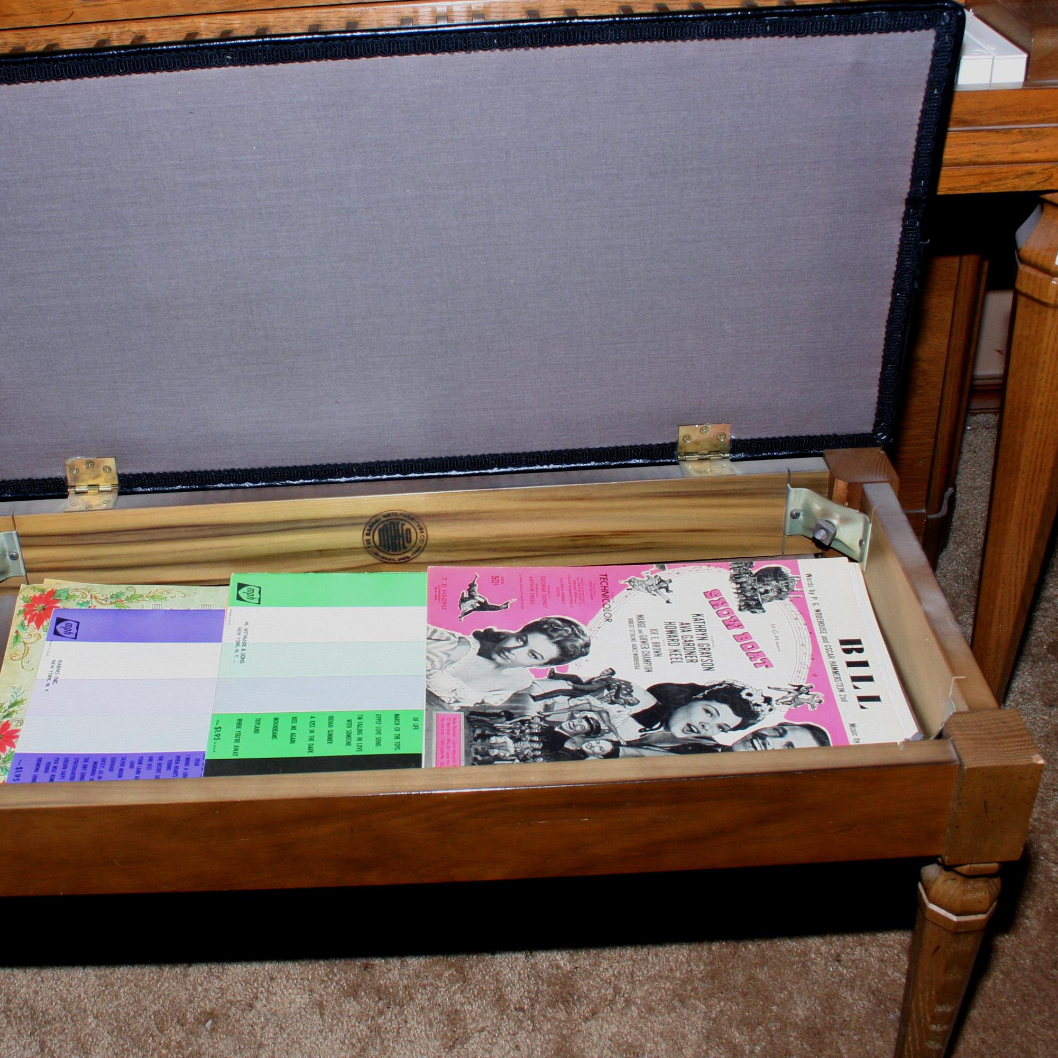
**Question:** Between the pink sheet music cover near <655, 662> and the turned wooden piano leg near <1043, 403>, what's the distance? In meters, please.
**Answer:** 0.4

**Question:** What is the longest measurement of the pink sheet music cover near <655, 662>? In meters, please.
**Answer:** 0.3

